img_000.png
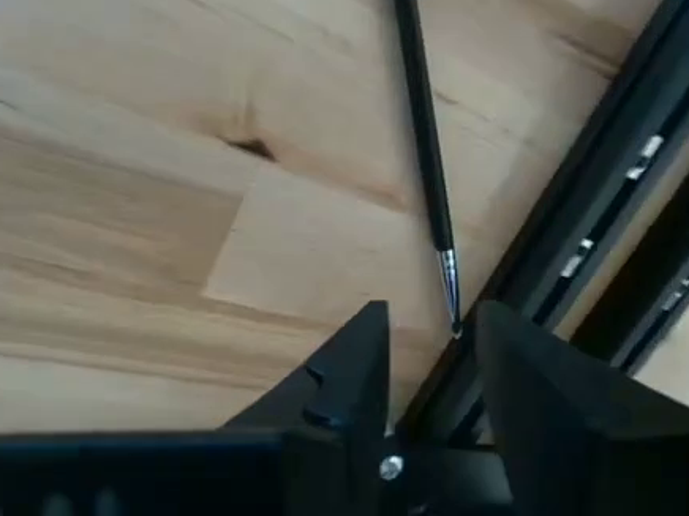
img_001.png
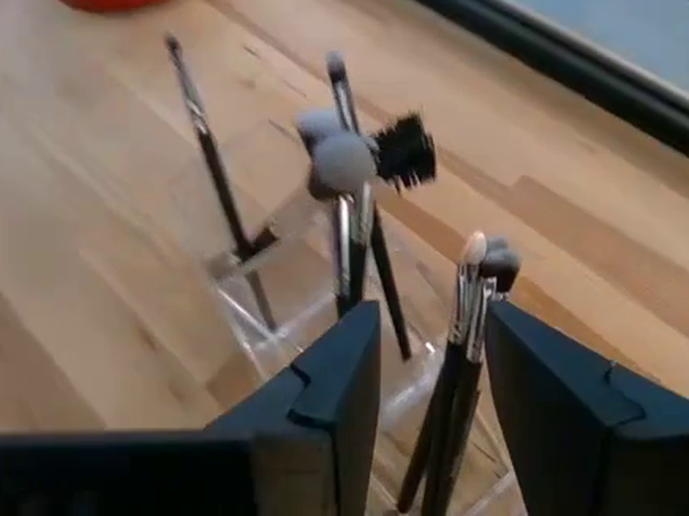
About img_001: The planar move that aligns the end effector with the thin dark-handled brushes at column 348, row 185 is 0.024 m to the left and 0.012 m up.
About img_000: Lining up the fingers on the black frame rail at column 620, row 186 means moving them 0.060 m to the right and 0.013 m up.
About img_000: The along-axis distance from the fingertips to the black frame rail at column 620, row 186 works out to 0.057 m.
